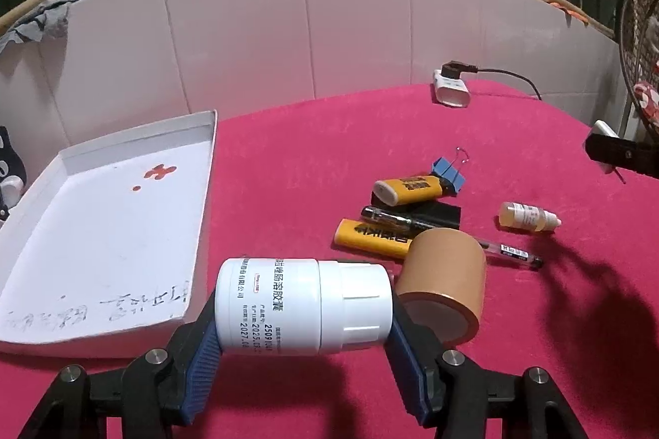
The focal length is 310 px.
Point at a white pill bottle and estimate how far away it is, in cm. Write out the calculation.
Position in the image: (275, 307)
Opposite edges: (214, 305), (392, 308)
Size in pixels = √((392 − 214)² + (308 − 305)²) = 178 px
Actual size ≈ 5.7 cm
Distance = focal length × actual size / size in pixels = 310 × 5.7 / 178 = 9.9 cm
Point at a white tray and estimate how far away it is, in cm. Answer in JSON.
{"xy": [96, 264], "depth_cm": 22.4}
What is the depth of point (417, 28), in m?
0.442
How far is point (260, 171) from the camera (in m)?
0.312
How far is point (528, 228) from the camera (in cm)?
20.7
